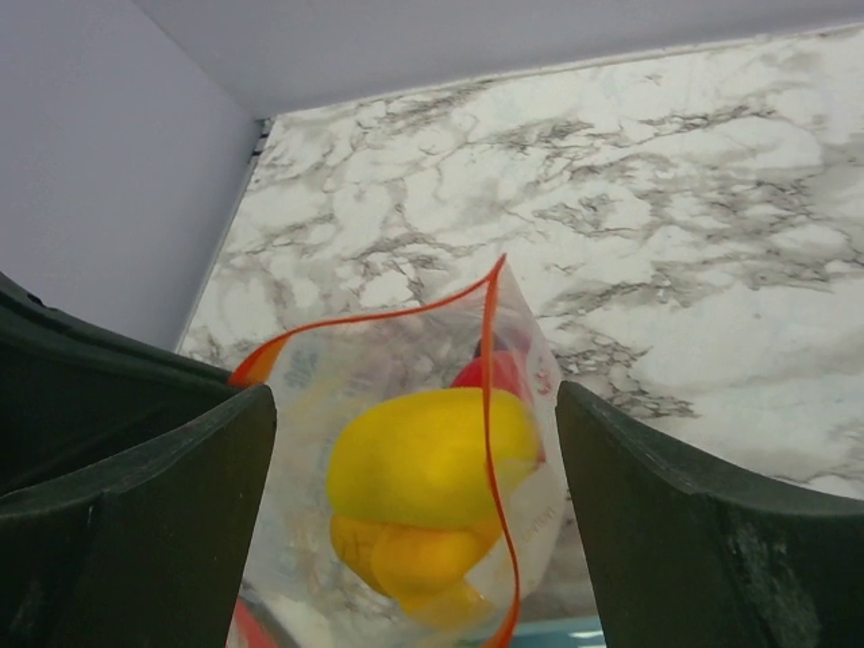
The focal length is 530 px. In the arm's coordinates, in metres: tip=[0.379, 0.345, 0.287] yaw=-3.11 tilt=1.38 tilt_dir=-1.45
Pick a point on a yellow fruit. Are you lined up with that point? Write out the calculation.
Yellow fruit: at (409, 459)
Going straight down, the gripper lands at: (595, 516)
Error right in the image ≈ -0.052 m
Error up in the image ≈ 0.009 m
Image right, in the arm's axes = (cos(yaw), sin(yaw)) = (cos(-3.11), sin(-3.11)) = (-1.000, -0.032)
Image up, in the arm's axes = (-sin(yaw), cos(yaw)) = (0.032, -1.000)
Move = error right × image right + error up × image up = -0.052 × (-1.000, -0.032) + 0.009 × (0.032, -1.000) = (0.052, -0.007) m
Goal = tip + move = (0.379, 0.345) + (0.052, -0.007) = (0.431, 0.338) m
Length of the move = √(0.052² + (-0.007)²) = 0.052 m
Lined up (within 0.02 m)? 0.052 ≥ 0.02, so no
